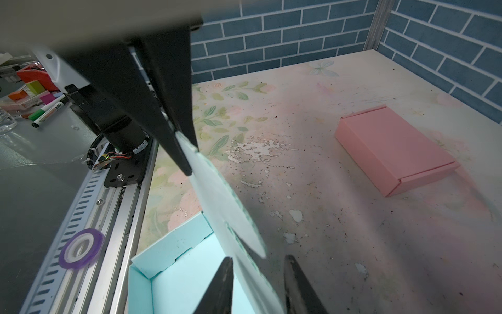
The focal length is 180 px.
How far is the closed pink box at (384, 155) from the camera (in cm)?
31.4
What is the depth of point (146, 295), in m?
0.221
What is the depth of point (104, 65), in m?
0.062
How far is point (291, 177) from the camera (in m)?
0.324
